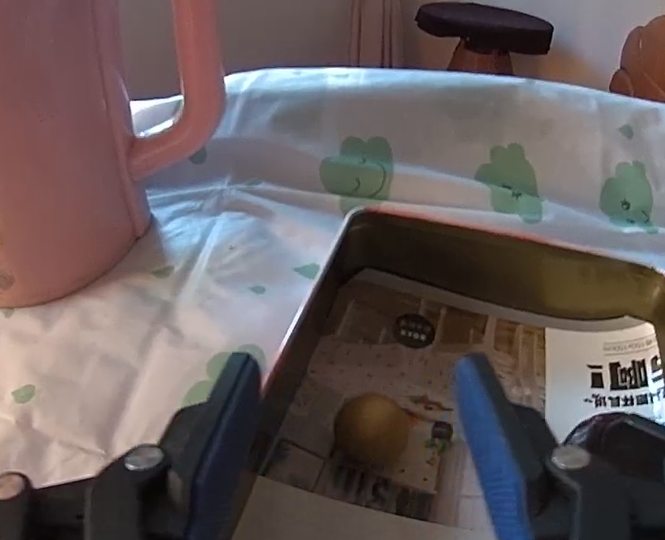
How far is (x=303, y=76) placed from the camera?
323 mm

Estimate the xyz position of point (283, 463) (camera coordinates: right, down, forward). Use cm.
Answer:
(-1.8, 6.9, 16.2)

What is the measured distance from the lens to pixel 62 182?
0.692 feet

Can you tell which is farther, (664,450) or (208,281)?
(208,281)

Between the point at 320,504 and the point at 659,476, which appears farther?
the point at 320,504

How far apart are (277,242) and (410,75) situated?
0.16 m

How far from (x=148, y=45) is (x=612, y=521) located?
1.31 metres

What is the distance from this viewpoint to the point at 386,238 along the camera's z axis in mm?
217

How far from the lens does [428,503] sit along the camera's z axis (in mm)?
151

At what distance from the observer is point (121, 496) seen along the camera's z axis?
69mm

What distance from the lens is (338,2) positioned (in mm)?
1892

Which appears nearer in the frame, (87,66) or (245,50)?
(87,66)

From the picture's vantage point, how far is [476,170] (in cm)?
29.4

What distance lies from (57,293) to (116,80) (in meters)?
0.12

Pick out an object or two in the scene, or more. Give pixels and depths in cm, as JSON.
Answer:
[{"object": "metal tin", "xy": [498, 249], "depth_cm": 20.3}, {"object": "stool", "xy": [486, 32], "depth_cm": 168.0}, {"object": "small yellow-brown fruit", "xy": [372, 428], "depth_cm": 15.7}, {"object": "tall pink kettle", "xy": [47, 75], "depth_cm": 18.2}]

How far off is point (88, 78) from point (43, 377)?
5.59 inches

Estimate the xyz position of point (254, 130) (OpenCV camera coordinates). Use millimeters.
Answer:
(-51, -88, 297)

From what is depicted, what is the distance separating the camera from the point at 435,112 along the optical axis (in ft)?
0.99
